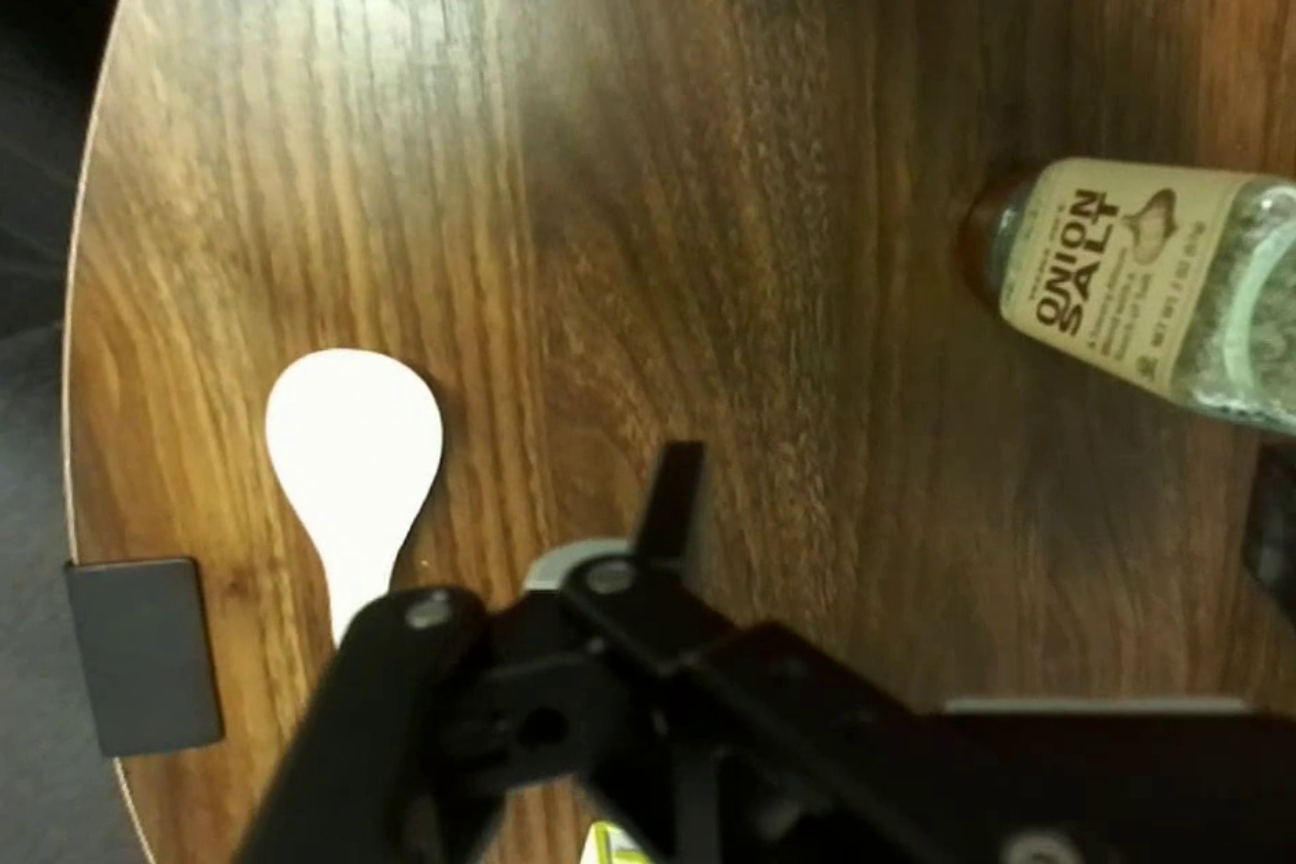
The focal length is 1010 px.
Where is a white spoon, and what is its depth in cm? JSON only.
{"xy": [354, 466], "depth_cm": 23.5}
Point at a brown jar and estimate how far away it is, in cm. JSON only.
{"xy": [1206, 302], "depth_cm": 17.1}
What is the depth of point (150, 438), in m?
0.23
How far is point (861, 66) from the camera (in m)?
0.25
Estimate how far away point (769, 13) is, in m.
0.24
